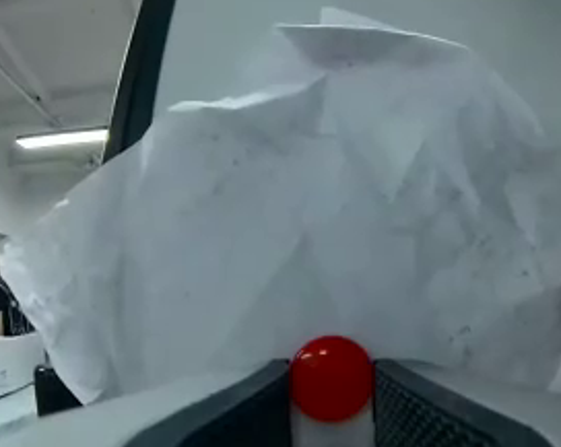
(1) Which of these is closer to the viewer: the surface at column 390, row 46 or the surface at column 151, row 56?
Solution: surface at column 390, row 46
(2) Which of these is closer to the viewer: the surface at column 308, row 71 or the surface at column 535, row 322?
Solution: surface at column 535, row 322
(3) How far does the camera sit from the red magnet seen at column 331, row 382 (cm)? Leave out the unit.
Solution: 11.4
(4) What distance separates the surface at column 209, row 242 from the camera (cm)? Leave out the unit.
Solution: 11.6
(5) Range to the surface at column 304, row 394 (cm)? Leave out the unit.
Solution: 11.5
(6) Compute the depth of the surface at column 368, row 132 in camera coordinates. I need it in cm. Leave out the unit.
Solution: 11.9
(7) Please estimate how far the surface at column 368, row 132 lies from the red magnet seen at column 331, row 382. I need it in cm. Leave out the unit.
Solution: 10.1
